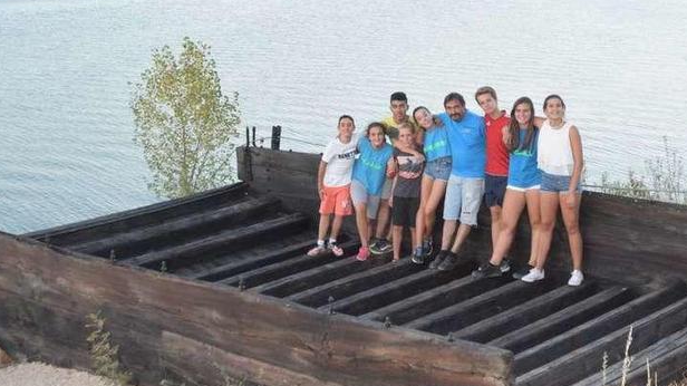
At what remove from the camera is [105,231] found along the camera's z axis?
1052 cm

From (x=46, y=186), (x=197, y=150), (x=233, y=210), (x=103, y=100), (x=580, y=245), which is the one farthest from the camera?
(x=103, y=100)

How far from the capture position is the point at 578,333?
7.72m

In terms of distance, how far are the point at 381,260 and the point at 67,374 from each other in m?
2.58

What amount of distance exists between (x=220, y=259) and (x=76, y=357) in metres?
1.77

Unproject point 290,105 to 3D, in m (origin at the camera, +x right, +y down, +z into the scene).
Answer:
(-1.16, -1.92, 26.71)

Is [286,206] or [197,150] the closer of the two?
[286,206]

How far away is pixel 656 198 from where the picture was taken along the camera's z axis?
1391 centimetres

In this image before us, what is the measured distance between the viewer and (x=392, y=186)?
32.2 feet

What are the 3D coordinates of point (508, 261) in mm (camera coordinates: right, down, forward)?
(1251, 522, 9223)

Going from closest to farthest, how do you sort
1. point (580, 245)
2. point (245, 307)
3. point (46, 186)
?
point (245, 307)
point (580, 245)
point (46, 186)

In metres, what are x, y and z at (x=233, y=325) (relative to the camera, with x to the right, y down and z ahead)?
(-0.67, 0.81, 7.50)

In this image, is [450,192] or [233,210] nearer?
[450,192]

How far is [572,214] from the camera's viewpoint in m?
8.89

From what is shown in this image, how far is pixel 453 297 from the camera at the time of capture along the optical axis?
8817 millimetres

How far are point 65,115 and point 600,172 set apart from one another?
12.9 m

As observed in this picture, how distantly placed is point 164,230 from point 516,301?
338cm

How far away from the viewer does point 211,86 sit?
15651 millimetres

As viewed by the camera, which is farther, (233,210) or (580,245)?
(233,210)

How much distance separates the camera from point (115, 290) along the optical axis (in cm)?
834

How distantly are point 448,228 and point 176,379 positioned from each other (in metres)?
2.51

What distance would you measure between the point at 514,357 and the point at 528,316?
64.1 inches

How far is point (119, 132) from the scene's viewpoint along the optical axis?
995 inches
